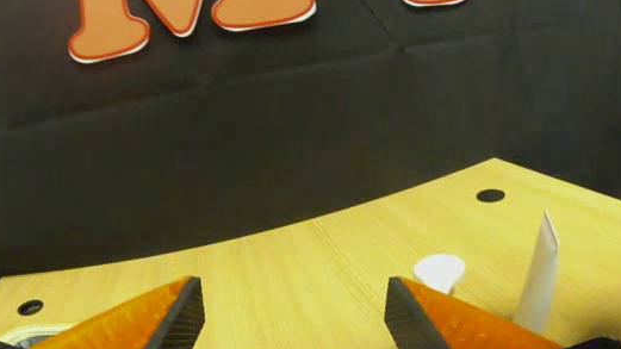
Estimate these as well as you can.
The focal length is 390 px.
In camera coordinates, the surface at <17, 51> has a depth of 0.42 m.
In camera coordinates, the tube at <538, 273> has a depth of 0.29 m.
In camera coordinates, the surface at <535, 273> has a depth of 0.29 m.
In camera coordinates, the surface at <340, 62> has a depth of 0.63 m.
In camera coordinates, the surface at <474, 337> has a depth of 0.10 m.
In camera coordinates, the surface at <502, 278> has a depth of 0.47 m.
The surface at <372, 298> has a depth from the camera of 0.51 m.
